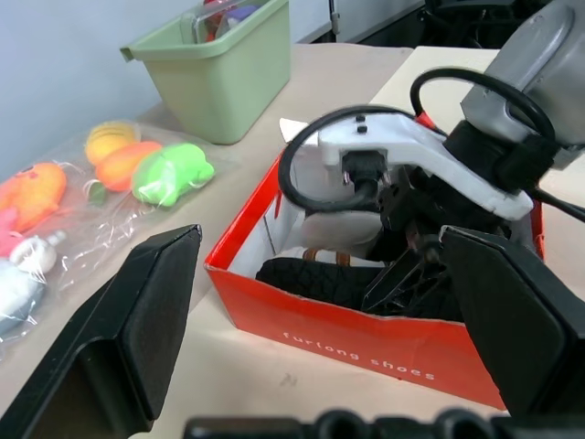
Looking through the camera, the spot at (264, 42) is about 0.52 meters away.
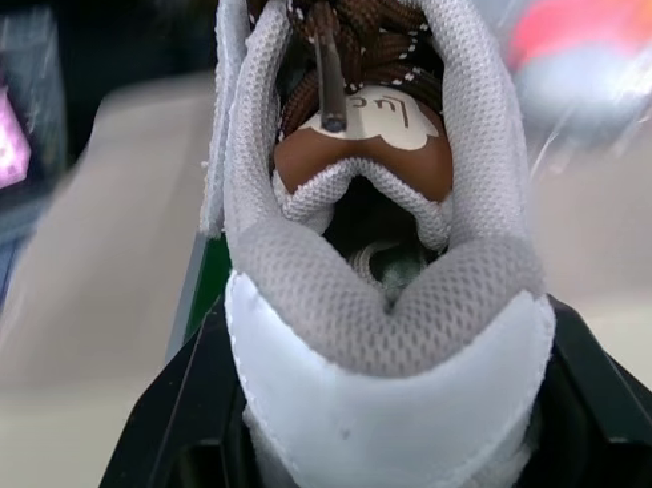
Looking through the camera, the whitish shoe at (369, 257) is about 0.09 meters away.
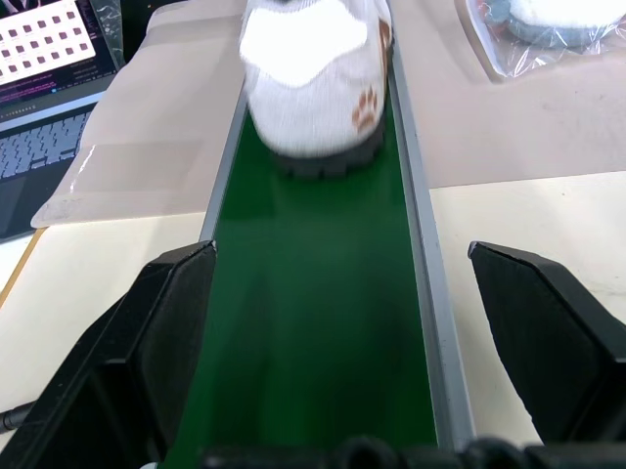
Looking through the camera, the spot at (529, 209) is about 0.21 meters away.
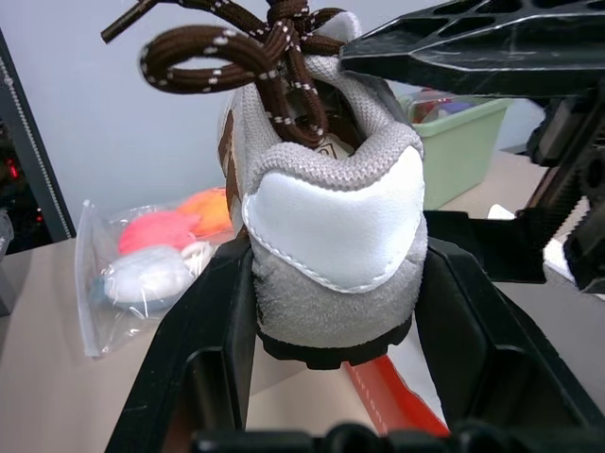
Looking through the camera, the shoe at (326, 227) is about 0.07 meters away.
